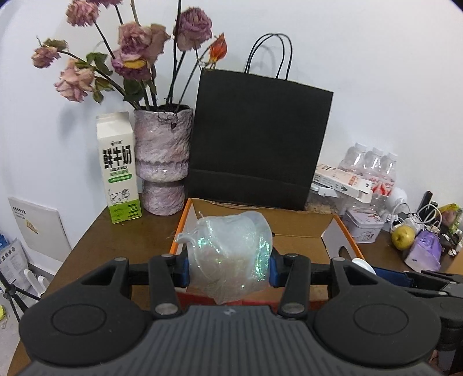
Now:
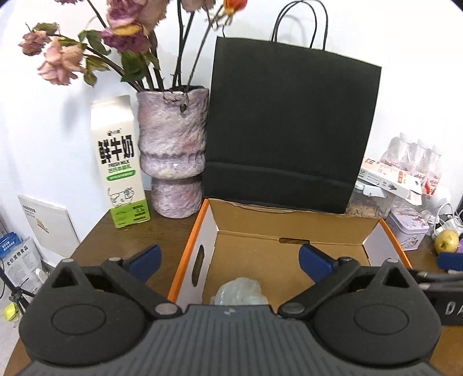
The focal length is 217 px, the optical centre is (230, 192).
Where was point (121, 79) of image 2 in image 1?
[123, 99]
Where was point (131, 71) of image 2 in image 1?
[131, 92]
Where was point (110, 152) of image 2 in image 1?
[113, 159]
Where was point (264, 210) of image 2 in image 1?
[235, 207]
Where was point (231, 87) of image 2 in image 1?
[211, 109]
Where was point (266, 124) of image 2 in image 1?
[238, 139]
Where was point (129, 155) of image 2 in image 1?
[128, 161]
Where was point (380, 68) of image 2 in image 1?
[332, 93]
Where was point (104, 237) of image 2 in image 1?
[102, 231]
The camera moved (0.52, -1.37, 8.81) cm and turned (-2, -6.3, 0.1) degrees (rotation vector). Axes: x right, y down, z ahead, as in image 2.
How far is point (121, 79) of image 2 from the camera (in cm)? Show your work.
In image 1: (123, 99)
Lens distortion: too large to triangulate
Estimated depth ≈ 26.8 cm
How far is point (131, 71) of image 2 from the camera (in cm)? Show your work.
In image 1: (131, 92)
Lens distortion: too large to triangulate
Estimated depth ≈ 27.3 cm
